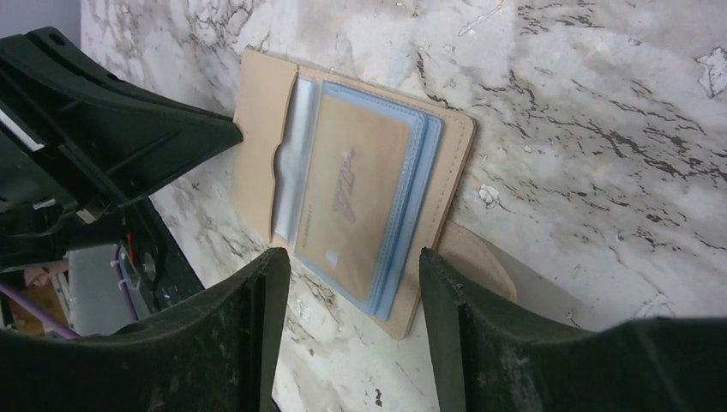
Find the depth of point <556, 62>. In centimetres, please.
11.6 cm
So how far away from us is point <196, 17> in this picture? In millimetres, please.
269 mm
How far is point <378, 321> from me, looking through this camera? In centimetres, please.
18.1 cm
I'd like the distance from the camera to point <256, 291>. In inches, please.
4.1 in
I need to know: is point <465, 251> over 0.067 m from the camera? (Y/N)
Y
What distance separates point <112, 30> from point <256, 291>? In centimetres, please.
43.8 cm
